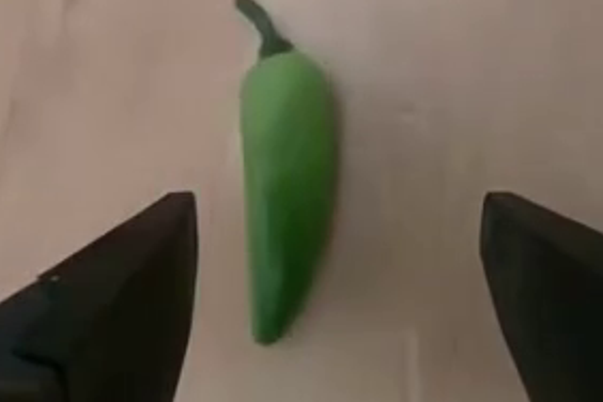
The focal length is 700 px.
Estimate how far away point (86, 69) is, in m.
0.144
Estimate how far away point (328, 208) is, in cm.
13.3
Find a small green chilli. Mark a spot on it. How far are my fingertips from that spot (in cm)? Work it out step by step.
Where the fingertips would meet: pixel (348, 235), depth ~ 11.0 cm
Small green chilli: pixel (287, 167), depth ~ 12.9 cm
Forward = object depth - fingertip depth = 12.9 - 11.0 = 1.9 cm
Right of the fingertips ~ -0.9 cm
Down from the fingertips ~ -0.9 cm
Straight-line distance = sqrt(forward**2 + right**2 + down**2) = sqrt(1.9**2 + (-0.9)**2 + (-0.9)**2) = 2.3 cm
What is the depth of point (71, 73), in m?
0.144
